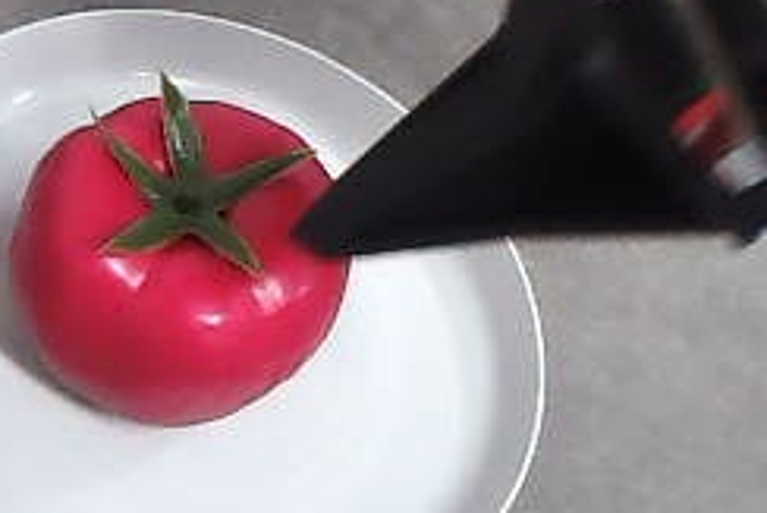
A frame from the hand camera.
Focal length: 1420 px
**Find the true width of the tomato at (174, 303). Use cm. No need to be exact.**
8 cm.

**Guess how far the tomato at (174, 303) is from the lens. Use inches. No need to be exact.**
13 in.

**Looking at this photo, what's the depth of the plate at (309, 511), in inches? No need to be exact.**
15 in.

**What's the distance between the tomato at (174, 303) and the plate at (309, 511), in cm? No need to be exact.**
7 cm.

